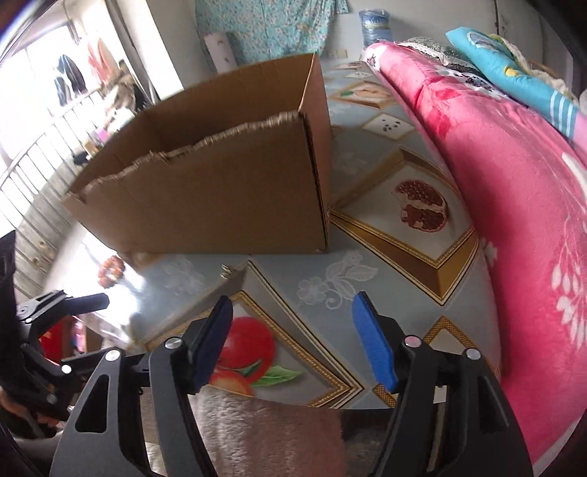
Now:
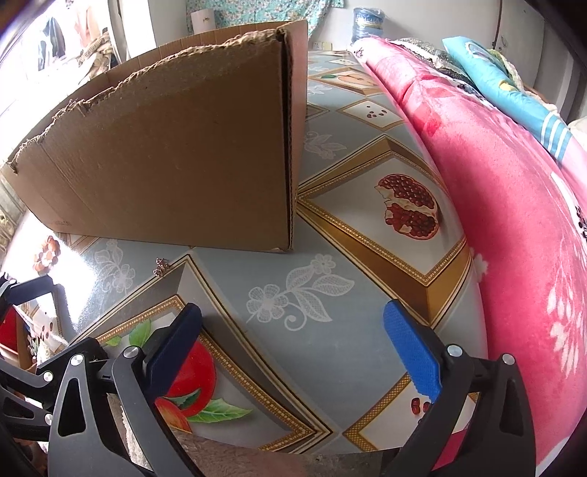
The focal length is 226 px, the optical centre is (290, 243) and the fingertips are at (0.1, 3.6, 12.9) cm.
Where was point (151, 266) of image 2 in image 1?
[218, 271]
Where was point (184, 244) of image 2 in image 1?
[245, 253]
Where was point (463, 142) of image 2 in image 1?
[471, 141]
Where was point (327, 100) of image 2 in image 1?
[348, 118]
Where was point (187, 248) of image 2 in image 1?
[247, 255]
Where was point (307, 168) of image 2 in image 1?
[335, 184]
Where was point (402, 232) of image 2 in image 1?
[415, 227]
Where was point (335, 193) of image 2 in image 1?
[359, 202]
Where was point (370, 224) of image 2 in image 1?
[389, 223]
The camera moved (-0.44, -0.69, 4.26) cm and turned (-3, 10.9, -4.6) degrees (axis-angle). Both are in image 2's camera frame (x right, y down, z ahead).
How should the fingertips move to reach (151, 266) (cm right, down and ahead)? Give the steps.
Same point in image 1: (218, 271)
Lens distortion: too large to triangulate
Estimated depth ≈ 13.1 cm
Right of the camera ≈ -9.4 cm
Down from the camera ≈ 1.6 cm
Offset = (right, down, depth) - fingertips = (-9.4, 1.6, 13.1) - (0.1, 3.6, 12.9) = (-9.5, -2.0, 0.2) cm
Is that point where the fingertips would close? no
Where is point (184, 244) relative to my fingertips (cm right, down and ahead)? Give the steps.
Same point in image 1: (245, 253)
Lens distortion: too large to triangulate
Estimated depth ≈ 13.7 cm
Right of the camera ≈ -7.0 cm
Down from the camera ≈ 0.1 cm
Offset = (right, down, depth) - fingertips = (-7.0, 0.1, 13.7) - (0.1, 3.6, 12.9) = (-7.1, -3.5, 0.8) cm
Is that point where the fingertips would close? no
